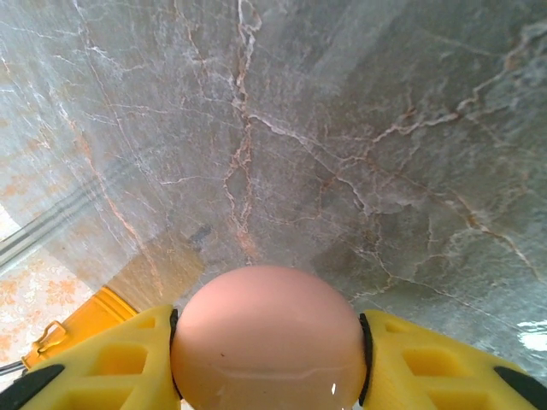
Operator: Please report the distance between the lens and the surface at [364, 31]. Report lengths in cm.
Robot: 5.7 cm
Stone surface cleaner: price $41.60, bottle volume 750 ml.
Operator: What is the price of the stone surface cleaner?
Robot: The stone surface cleaner costs $41.60.
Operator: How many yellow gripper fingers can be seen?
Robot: There are two yellow gripper fingers.
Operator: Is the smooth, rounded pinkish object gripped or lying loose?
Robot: Gripped
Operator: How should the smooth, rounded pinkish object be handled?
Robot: Use gentle, even pressure so it doesn't crack or slip.
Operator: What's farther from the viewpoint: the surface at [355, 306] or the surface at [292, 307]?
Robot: the surface at [355, 306]
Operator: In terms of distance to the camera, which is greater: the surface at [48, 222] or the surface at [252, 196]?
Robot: the surface at [48, 222]
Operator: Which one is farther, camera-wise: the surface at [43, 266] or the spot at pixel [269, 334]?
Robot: the surface at [43, 266]
